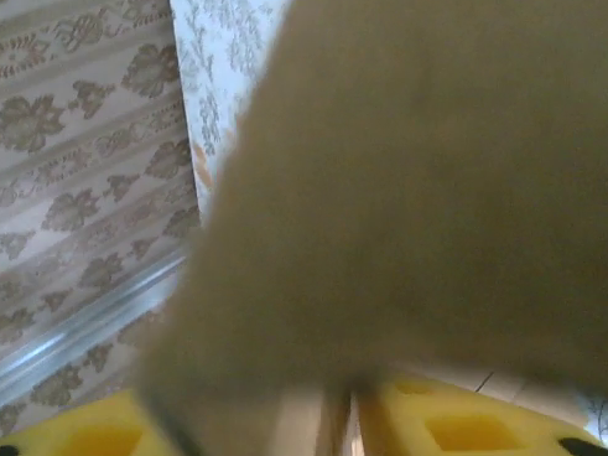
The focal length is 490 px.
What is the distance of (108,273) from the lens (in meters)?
0.69

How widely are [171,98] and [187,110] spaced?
0.03 meters

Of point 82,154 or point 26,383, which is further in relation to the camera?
point 26,383

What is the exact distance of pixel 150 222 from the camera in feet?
2.21

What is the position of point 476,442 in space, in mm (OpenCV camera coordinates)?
(26, 32, 74)

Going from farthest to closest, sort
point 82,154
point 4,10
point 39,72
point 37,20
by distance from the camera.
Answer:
point 82,154
point 39,72
point 37,20
point 4,10

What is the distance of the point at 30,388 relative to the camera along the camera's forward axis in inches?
26.06

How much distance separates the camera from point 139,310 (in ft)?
2.41

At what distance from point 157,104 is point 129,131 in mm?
45

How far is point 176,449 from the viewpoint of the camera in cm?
6.6

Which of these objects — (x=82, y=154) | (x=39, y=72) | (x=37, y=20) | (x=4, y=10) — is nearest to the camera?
(x=4, y=10)

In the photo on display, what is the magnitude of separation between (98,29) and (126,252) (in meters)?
0.35

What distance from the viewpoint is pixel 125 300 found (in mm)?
725

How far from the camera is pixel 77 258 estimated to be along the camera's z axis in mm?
617

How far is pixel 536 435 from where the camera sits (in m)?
0.07

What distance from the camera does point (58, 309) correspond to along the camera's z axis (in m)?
0.66

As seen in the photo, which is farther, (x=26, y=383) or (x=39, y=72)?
(x=26, y=383)

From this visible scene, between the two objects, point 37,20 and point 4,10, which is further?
point 37,20

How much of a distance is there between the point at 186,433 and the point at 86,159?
0.51 m

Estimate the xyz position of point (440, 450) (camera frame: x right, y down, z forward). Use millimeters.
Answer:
(18, 29, 65)

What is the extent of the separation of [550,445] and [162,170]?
0.60 metres

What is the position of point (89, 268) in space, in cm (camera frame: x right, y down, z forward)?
(-29.3, 5.5, 64.7)
